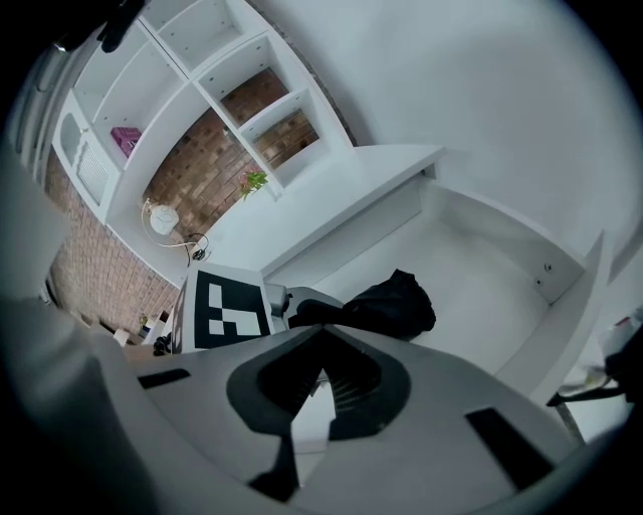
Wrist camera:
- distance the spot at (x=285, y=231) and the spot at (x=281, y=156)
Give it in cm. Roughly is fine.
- Looks like 64 cm.
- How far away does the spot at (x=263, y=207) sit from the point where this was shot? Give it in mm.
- The camera is 559 mm from the spot at (x=263, y=207).
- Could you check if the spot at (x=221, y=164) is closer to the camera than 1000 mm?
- Yes.
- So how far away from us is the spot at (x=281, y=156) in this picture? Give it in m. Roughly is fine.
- 0.70 m, roughly.
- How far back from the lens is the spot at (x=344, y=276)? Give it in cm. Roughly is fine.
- Approximately 32 cm.
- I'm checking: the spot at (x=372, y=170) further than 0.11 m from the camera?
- Yes.
